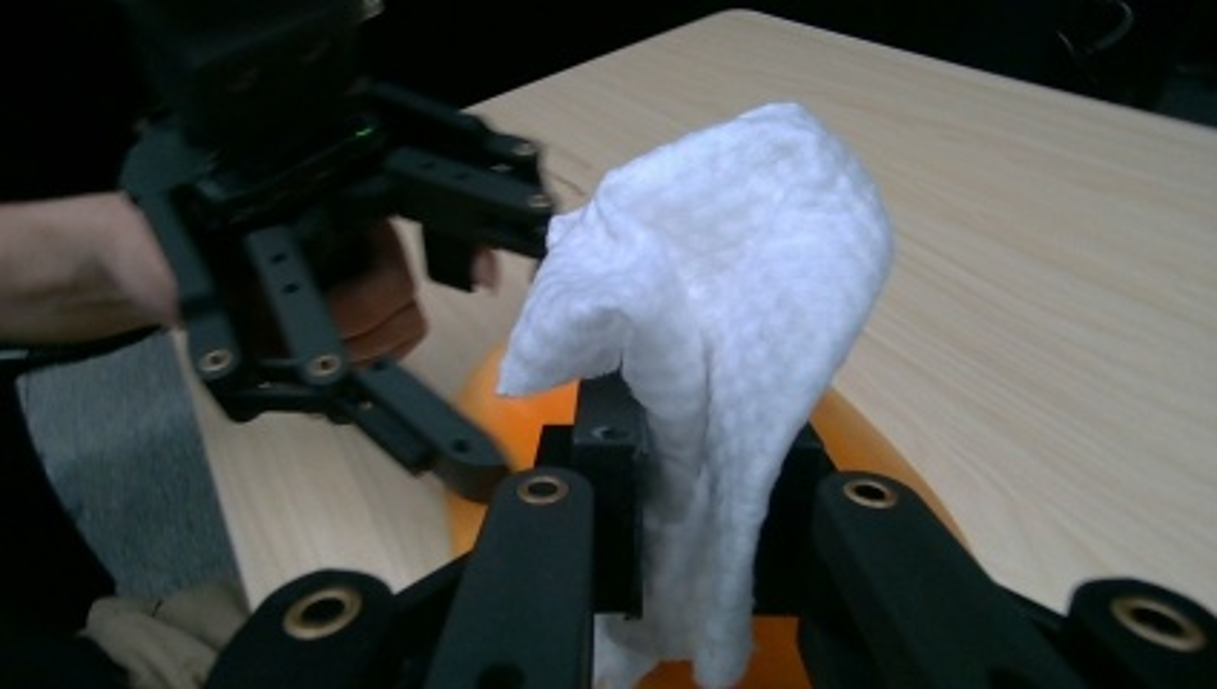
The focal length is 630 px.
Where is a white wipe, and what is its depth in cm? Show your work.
Position in the image: (719, 343)
Endpoints: (516, 329), (796, 431)
Size in pixels = √((796 - 516)² + (431 - 329)²) = 298 px
Actual size ≈ 4.2 cm
Depth = focal length × actual size / size in pixels = 630 × 4.2 / 298 = 8.9 cm
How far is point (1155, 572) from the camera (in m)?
0.212
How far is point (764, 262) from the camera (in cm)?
8.0
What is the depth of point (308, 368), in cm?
13.7
